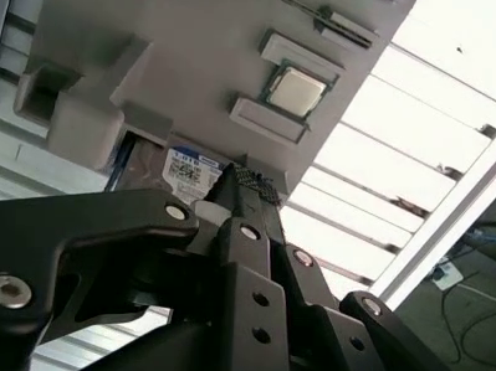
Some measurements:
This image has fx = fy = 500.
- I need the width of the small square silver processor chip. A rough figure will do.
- Probably around 33 millimetres.
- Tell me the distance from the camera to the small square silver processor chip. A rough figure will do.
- I'd estimate 338 millimetres.
